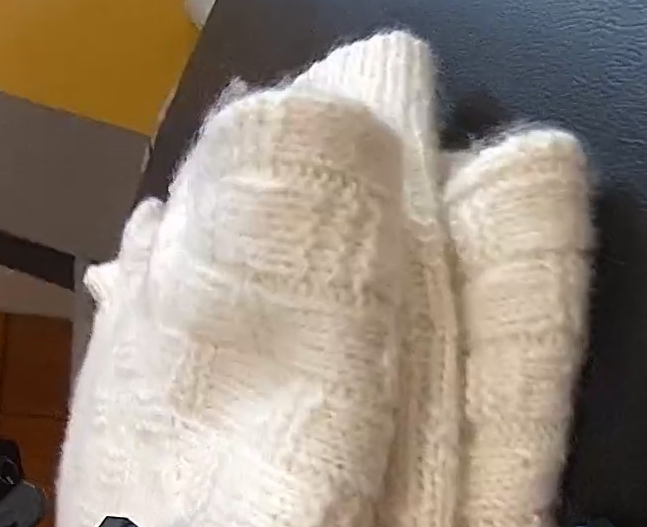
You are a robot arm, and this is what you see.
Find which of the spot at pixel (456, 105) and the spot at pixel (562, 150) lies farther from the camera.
The spot at pixel (456, 105)
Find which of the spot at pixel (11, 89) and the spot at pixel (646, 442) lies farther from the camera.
The spot at pixel (11, 89)
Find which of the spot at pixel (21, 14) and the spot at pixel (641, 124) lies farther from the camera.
The spot at pixel (21, 14)
